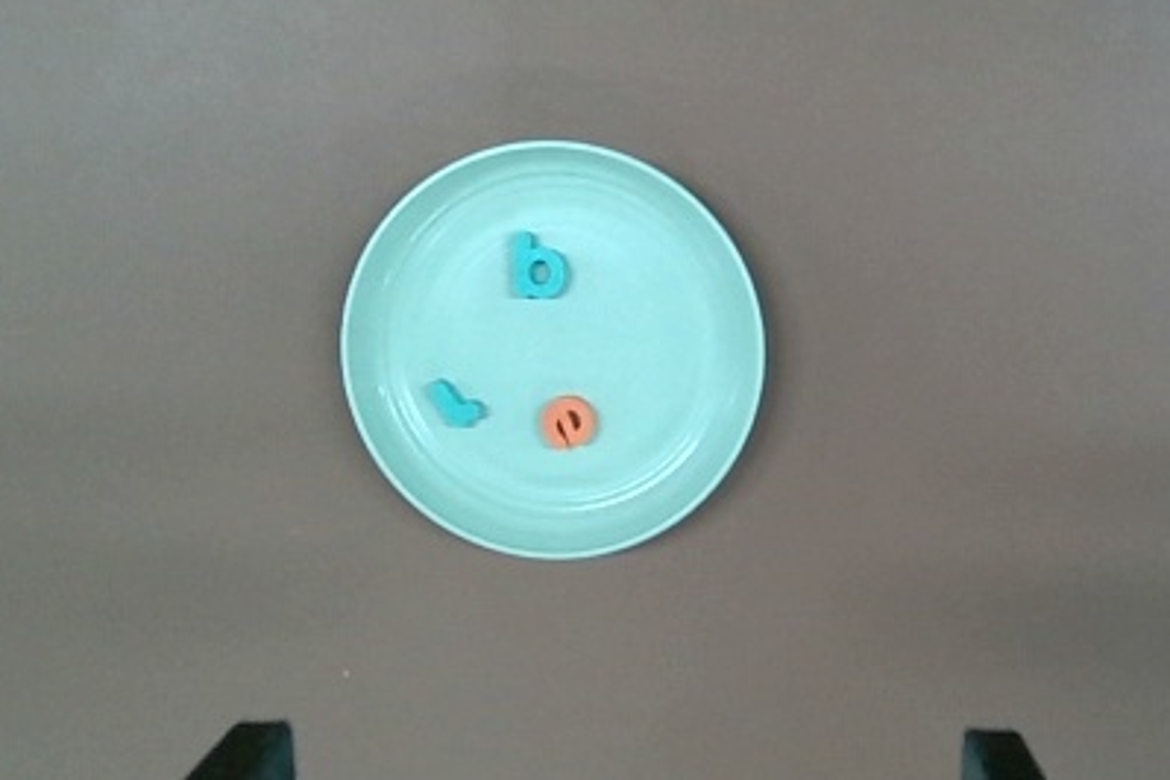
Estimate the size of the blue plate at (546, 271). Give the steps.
Real size: about 19.8 cm
Edge pixels: (403, 200), (701, 499)
Size in pixels = sqrt((701 - 403)^2 + (499 - 200)^2) = 422 px
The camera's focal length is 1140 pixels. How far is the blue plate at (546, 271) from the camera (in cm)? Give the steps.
Depth = focal length * real size / size in pixels = 1140 * 19.8 / 422 = 53.5 cm
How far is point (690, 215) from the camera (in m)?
0.524
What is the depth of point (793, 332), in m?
0.552
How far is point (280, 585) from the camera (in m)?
0.577
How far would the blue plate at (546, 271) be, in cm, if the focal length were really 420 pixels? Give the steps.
Depth = focal length * real size / size in pixels = 420 * 19.8 / 422 = 19.7 cm
